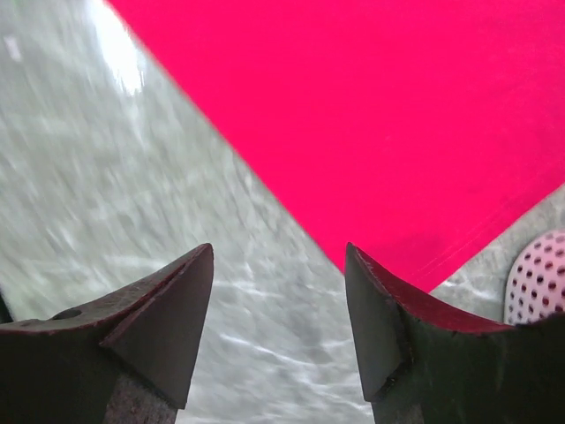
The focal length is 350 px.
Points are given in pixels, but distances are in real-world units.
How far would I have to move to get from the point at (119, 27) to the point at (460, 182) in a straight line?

It comes to 26.4cm.

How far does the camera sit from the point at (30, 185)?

Approximately 23.5cm.

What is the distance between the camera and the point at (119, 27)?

Approximately 22.1cm.

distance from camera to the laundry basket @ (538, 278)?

I'd say 24.8cm.

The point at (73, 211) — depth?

24.1cm from the camera.

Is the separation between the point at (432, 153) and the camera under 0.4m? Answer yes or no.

Yes.

